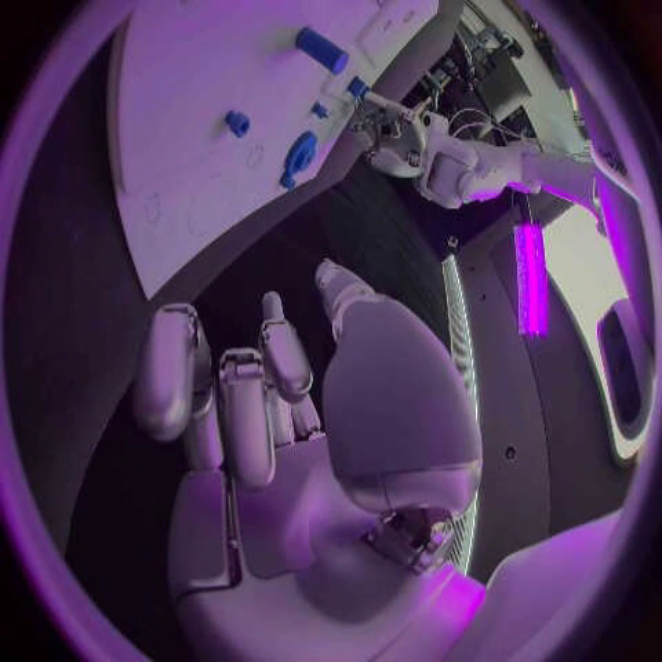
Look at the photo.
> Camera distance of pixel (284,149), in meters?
0.199 m.
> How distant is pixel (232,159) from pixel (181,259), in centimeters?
10.2 cm.
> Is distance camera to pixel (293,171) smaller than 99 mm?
No.
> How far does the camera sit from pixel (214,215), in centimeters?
17.2 cm.
